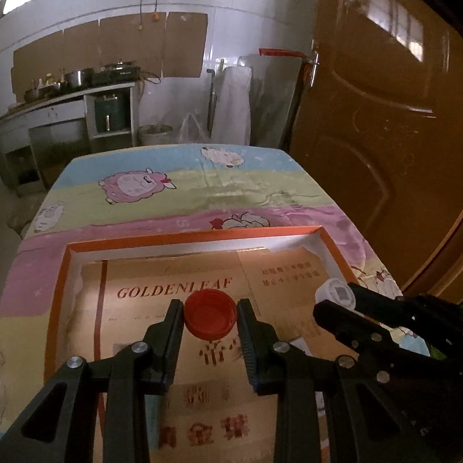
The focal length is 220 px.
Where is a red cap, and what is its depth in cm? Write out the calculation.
Position in the image: (210, 313)
Edges: (210, 288), (210, 341)
Span in the image = 341 - 288 = 53 px
Physical span: about 3.1 cm
Distance from the camera = focal length * physical span / span in the image = 220 * 3.1 / 53 = 12.9 cm
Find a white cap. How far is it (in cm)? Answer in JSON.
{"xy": [337, 294], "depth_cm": 12.6}
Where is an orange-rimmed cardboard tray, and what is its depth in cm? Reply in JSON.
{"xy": [59, 285], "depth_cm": 16.4}
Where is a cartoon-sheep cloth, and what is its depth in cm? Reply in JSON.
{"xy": [178, 192], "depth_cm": 32.3}
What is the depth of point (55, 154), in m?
1.35
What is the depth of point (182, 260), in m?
0.23
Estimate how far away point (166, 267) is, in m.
0.22
